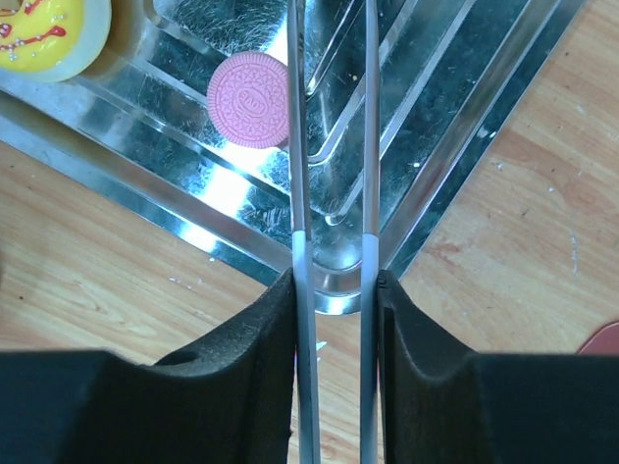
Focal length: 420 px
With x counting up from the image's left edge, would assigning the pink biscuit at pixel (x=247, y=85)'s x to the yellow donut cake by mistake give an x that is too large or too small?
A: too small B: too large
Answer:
B
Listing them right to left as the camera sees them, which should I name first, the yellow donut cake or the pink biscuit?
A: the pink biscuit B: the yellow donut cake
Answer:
A
